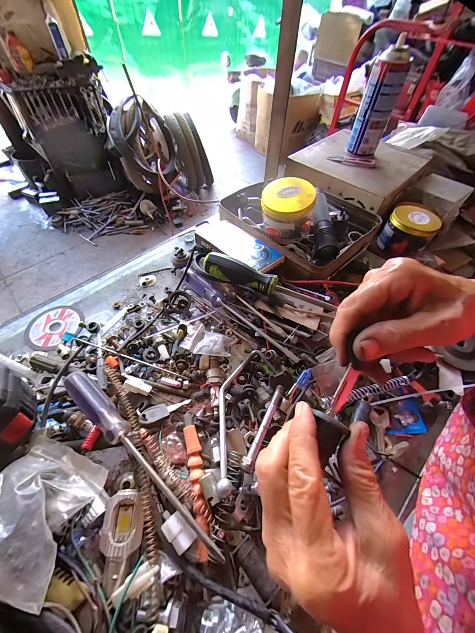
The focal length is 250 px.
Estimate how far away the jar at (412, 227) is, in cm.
47.6
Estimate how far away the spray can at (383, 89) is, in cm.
50.0
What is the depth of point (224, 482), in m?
0.27
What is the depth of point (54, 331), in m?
0.36
